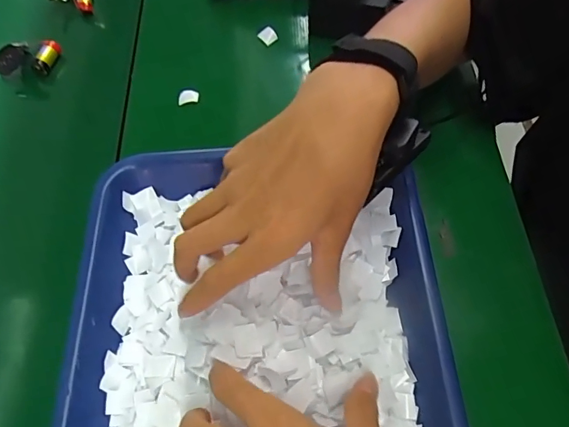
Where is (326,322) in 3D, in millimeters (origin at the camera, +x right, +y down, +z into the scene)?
(28, 73, 279)

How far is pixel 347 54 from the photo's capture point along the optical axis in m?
0.243

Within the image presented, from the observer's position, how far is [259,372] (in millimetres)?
266

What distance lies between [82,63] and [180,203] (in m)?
0.391

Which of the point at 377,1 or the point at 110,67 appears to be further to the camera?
the point at 110,67

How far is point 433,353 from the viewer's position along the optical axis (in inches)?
10.81

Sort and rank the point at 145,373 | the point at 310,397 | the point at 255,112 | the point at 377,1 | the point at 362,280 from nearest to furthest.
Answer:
the point at 310,397, the point at 145,373, the point at 362,280, the point at 377,1, the point at 255,112

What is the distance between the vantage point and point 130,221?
0.348 m

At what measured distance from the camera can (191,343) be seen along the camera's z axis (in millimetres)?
289

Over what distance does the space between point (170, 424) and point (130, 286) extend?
107 millimetres

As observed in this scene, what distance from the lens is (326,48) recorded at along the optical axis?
0.472m

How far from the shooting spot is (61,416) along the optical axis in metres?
0.253

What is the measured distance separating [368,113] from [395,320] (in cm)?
14.8

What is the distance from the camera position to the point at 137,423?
26.9 centimetres

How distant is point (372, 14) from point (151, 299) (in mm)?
335

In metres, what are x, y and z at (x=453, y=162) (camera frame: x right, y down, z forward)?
(0.142, -0.041, 0.366)

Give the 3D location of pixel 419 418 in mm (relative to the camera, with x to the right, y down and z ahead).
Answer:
(85, 130, 260)

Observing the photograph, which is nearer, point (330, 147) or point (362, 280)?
point (330, 147)

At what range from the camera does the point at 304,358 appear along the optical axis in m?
0.267

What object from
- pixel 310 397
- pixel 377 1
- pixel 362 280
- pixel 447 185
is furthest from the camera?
pixel 377 1

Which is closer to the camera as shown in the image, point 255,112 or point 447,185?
point 447,185

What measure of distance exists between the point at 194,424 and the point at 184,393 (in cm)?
5.8

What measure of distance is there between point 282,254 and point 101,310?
0.486 ft
